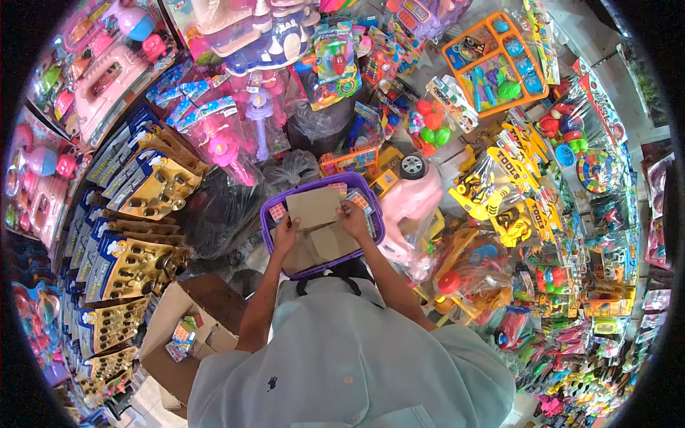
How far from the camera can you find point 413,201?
111.0 cm

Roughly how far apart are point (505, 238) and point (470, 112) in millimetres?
572

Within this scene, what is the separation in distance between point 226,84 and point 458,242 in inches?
54.70

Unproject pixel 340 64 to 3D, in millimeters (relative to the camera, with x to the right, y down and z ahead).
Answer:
(-8, -408, 497)

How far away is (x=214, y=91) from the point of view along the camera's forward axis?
16.53 inches

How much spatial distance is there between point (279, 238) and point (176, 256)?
1.507 ft

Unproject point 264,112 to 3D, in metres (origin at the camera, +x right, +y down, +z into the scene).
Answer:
(-0.209, -0.270, 0.510)

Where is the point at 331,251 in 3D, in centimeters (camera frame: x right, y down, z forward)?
(-4.0, 12.0, 71.0)

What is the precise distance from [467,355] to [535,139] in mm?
806

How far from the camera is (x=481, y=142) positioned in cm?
73.5

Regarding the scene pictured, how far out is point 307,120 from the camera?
92.9cm

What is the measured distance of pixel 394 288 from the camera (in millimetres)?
517

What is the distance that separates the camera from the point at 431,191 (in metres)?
1.102

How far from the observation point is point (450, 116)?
0.612 meters

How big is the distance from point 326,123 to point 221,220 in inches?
27.38

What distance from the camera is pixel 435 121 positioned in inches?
26.07

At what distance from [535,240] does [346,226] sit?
0.869 m

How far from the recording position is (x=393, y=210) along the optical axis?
1109mm
